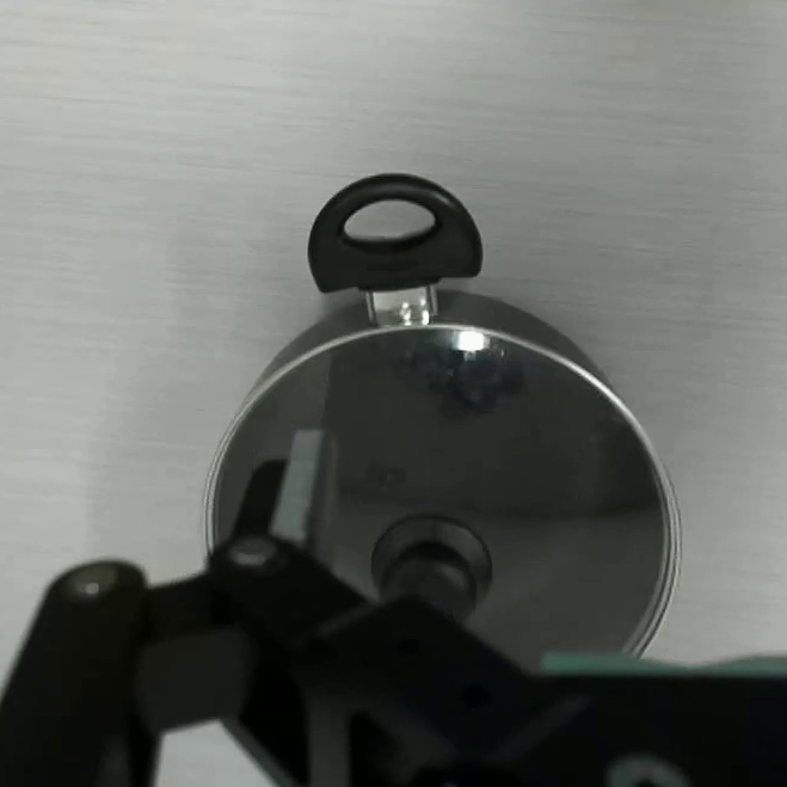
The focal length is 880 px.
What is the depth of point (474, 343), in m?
0.422
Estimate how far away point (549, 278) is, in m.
0.522
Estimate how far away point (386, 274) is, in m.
0.417
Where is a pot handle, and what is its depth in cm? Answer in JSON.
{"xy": [403, 263], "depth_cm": 41.4}
